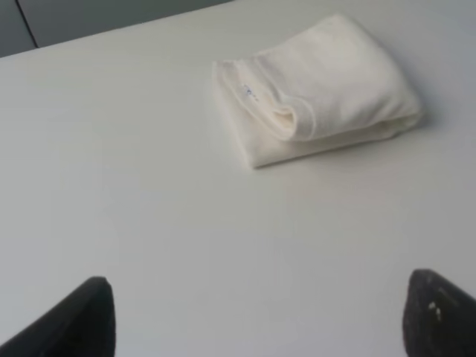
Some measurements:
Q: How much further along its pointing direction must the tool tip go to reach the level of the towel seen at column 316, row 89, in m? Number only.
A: 0.397
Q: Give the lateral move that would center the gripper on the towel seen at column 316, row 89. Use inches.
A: right by 3.2
